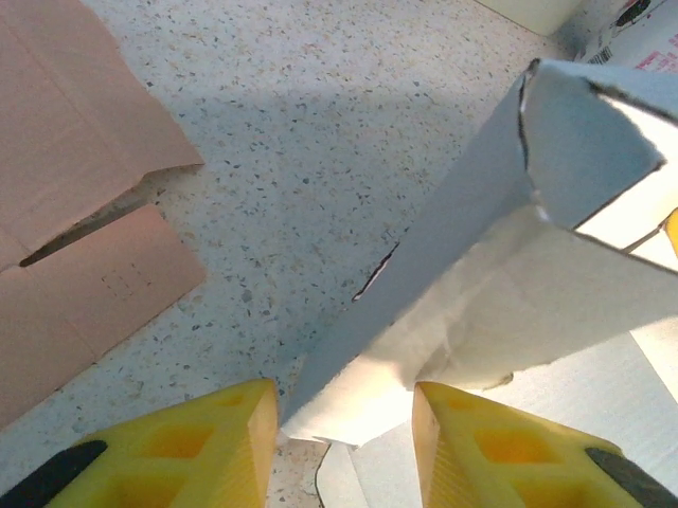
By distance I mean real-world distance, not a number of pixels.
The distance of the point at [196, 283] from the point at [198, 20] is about 13.7 cm.
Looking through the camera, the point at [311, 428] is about 13.9 cm away.
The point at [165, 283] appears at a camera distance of 14.8 cm.
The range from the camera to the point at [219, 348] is 15.0 cm.
